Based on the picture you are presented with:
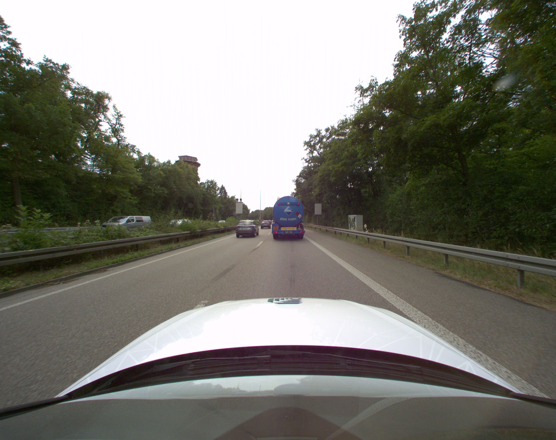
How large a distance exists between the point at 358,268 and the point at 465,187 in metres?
7.41

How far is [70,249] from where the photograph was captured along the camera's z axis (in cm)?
661

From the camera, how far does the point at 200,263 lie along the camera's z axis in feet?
24.4

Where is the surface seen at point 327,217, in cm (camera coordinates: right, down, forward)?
(852, -23, 3917)

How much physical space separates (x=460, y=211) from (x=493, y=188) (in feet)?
4.71

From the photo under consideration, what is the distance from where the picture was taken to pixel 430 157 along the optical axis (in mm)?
10323

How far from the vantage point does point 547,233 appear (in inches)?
252

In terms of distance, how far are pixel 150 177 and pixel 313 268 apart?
39876 millimetres

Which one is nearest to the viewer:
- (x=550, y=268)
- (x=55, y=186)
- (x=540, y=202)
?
(x=550, y=268)

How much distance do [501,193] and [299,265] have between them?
27.1 feet

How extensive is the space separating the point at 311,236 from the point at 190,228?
10.2 meters

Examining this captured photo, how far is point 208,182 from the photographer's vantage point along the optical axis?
6449cm

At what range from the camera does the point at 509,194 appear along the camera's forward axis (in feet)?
24.6

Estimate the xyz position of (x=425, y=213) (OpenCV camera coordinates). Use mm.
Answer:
(8440, -334, 12202)

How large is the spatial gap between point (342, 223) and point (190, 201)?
44603mm

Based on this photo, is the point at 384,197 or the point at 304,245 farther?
the point at 384,197

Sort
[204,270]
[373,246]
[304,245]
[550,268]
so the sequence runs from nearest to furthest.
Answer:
[550,268] → [204,270] → [373,246] → [304,245]

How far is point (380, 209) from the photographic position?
1816cm

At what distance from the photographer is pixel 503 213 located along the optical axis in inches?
315

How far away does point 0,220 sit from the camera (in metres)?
18.1

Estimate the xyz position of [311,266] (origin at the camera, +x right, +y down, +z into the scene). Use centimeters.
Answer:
(96, 150, 667)

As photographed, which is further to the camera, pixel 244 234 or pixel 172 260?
pixel 244 234

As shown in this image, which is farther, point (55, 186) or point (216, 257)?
point (55, 186)
